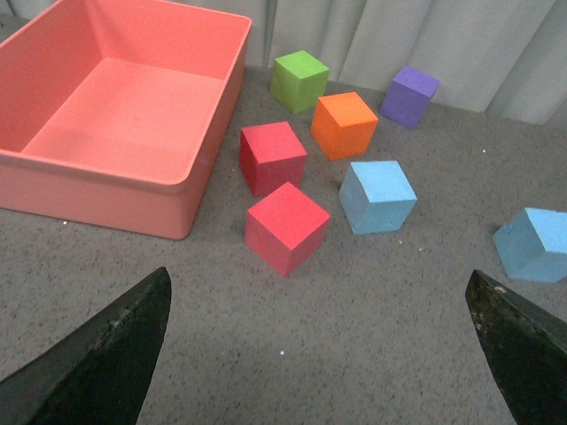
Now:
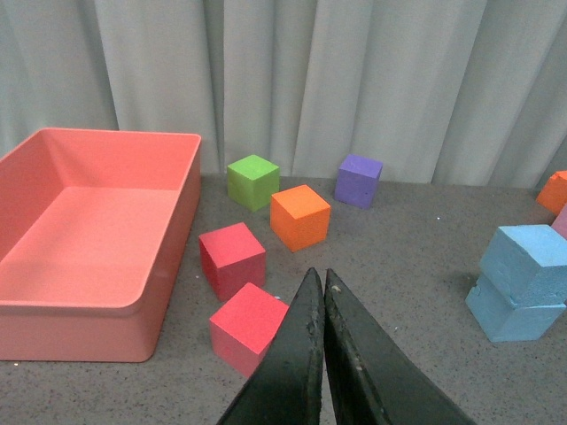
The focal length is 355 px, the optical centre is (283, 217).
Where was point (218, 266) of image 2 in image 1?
[258, 162]
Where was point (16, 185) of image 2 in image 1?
[57, 47]
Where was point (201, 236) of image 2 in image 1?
[243, 129]
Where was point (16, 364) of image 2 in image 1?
[65, 222]
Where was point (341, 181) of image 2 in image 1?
[391, 95]
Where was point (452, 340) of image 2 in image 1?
[471, 269]
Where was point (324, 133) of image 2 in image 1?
[384, 37]
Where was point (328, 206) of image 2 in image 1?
[375, 119]
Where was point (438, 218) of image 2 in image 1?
[483, 150]
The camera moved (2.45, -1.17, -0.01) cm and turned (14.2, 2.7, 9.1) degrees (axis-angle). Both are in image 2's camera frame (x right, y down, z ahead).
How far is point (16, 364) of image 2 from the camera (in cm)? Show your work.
Match in image 1: (65, 222)
Lens distortion: small
Corrected for the turn = (65, 222) rotated by (-14.2, -2.7, -9.1) degrees = (41, 353)
Disparity in x = 41 − 16 = 25 px
Pixels from centre = 41 − 283 = -242 px
Depth = (focal length × move right − pixels from centre × move ahead) / disparity = (355 × 2.45 − (-242) × (-0.01)) / 25 = (869.75 − 2.42) / 25 = 867.33 / 25 = 34.7 cm
